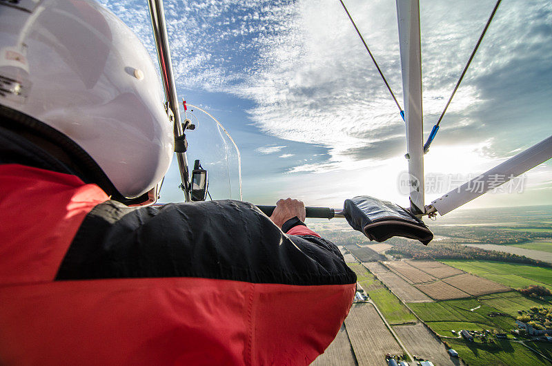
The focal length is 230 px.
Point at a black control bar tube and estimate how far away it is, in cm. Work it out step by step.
Pixel: (309, 212)
Edge pixels: (257, 206), (342, 214)
Apparent span = sqrt((342 - 257)**2 + (214 - 206)**2) = 85 px
Actual span ~ 26.3 cm
Distance = focal length * actual span / apparent span = 230 * 26.3 / 85 = 71.2 cm
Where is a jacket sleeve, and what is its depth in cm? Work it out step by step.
Pixel: (222, 254)
Edge pixels: (83, 223), (348, 308)
Apparent span = sqrt((348 - 83)**2 + (308 - 223)**2) = 278 px
Actual span ~ 37.1 cm
Distance = focal length * actual span / apparent span = 230 * 37.1 / 278 = 30.7 cm
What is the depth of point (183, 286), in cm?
27.4
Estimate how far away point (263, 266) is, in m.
0.314
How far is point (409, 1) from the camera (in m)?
0.719
